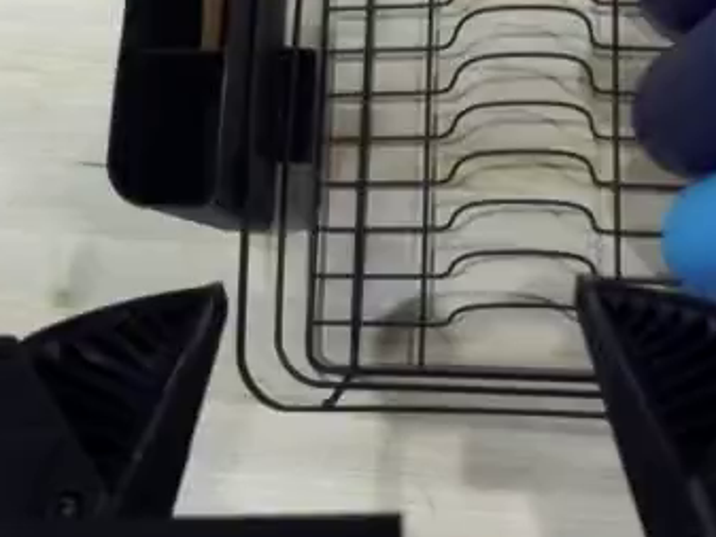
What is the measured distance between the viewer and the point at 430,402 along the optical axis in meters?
0.450

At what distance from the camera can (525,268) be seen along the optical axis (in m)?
0.452

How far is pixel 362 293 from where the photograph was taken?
460mm

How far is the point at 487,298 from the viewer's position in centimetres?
45.2

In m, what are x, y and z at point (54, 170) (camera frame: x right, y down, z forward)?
(-0.191, -0.062, 0.494)

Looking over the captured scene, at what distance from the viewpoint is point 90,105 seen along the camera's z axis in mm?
496

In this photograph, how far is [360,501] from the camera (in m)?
0.449

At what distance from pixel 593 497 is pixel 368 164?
23.1cm

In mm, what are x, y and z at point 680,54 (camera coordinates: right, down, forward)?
(157, -104, 366)

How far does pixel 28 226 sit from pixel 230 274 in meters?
0.133

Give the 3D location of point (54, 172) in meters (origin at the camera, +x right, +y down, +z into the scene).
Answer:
(-0.191, -0.061, 0.494)

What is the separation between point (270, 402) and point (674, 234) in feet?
0.795

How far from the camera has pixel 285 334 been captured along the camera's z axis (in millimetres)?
464

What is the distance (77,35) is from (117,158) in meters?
0.193

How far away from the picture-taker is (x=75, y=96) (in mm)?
498

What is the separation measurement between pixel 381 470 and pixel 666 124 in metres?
0.246

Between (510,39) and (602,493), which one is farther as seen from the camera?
(510,39)

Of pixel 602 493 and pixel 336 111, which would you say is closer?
pixel 602 493

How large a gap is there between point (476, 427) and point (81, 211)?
10.79 inches

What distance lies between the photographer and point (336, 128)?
476mm
